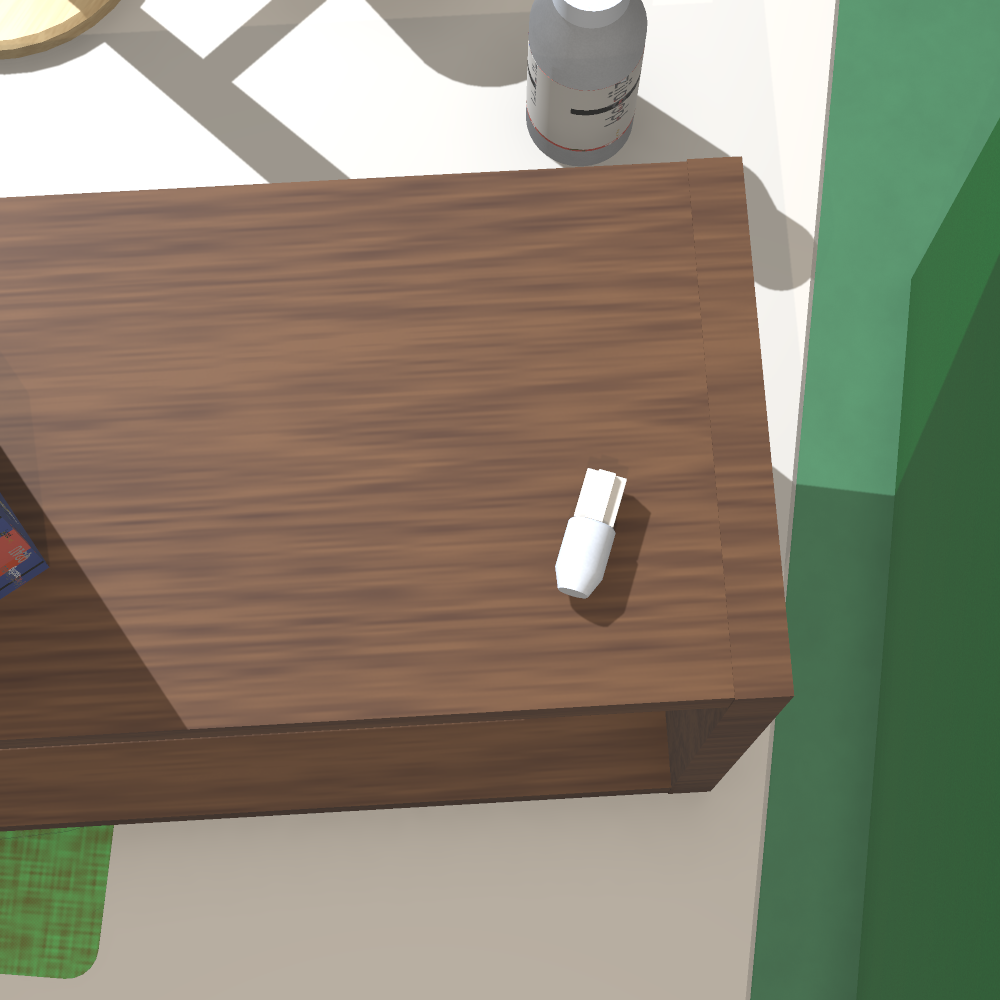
depth at the plug @ (589,534)	566 millimetres
the point at (269,743) depth	774 millimetres
the point at (887,98) vs the point at (481,729) closest	the point at (481,729)
